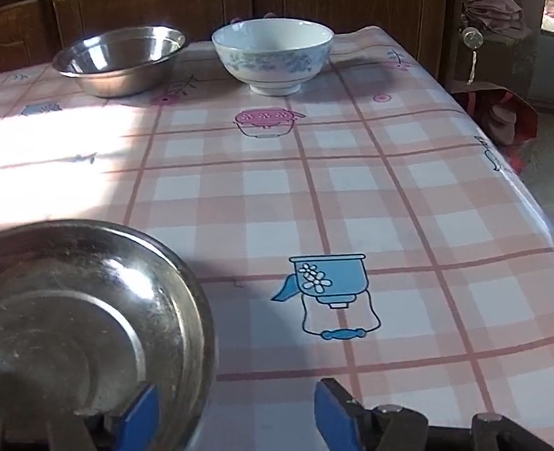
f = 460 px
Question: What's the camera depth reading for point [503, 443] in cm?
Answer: 8 centimeters

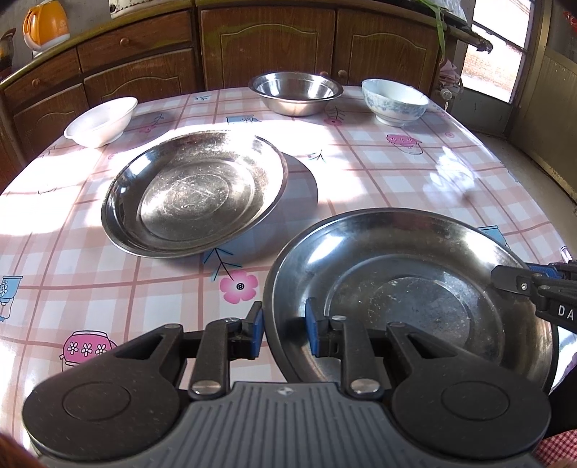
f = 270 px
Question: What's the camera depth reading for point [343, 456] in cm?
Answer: 4 centimeters

